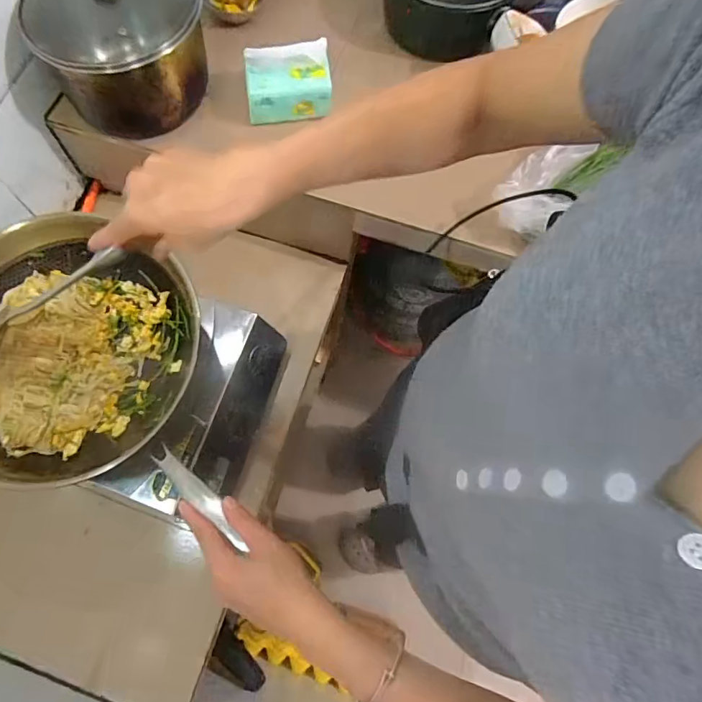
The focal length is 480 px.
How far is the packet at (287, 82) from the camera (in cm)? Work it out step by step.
Endpoints: (245, 88), (331, 77)
True size ~ 12.3 cm
Size in pixels = sqrt((331 - 245)**2 + (88 - 77)**2) = 87 px
Distance = focal length * true size / size in pixels = 480 * 12.3 / 87 = 67.9 cm
